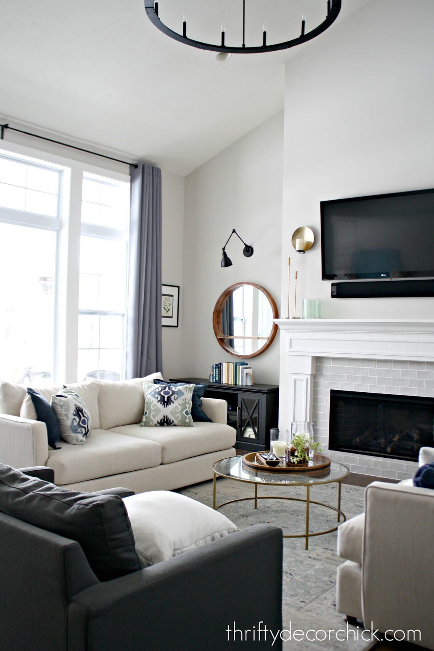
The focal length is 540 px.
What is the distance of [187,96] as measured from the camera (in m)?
4.96

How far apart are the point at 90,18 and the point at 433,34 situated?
2.59 m

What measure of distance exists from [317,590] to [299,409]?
2.40 metres

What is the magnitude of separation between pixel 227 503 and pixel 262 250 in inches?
112

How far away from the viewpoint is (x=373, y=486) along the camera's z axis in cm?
197

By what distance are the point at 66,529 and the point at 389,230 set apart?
3.72 m

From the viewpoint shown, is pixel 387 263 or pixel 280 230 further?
pixel 280 230

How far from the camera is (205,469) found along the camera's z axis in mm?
4059

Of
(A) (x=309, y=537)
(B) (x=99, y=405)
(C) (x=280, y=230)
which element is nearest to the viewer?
(A) (x=309, y=537)

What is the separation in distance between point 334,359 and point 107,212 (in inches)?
108

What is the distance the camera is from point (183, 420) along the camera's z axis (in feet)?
13.7

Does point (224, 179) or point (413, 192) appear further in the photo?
point (224, 179)

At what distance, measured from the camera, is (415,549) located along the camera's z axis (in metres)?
1.86

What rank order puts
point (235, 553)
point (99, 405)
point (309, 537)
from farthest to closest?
point (99, 405) → point (309, 537) → point (235, 553)

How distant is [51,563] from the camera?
1243 mm

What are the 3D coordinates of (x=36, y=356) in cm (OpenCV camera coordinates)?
(-165, 28, 496)

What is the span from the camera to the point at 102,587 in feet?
4.06

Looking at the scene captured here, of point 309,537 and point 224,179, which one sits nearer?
point 309,537

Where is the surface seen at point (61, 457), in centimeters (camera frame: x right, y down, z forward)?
(-91, 77, 319)

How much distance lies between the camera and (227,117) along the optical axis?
17.8 feet

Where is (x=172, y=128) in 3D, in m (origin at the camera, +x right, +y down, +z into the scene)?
(-0.44, -1.97, 5.41)

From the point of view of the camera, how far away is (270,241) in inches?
218

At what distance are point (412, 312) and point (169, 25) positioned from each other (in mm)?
2913
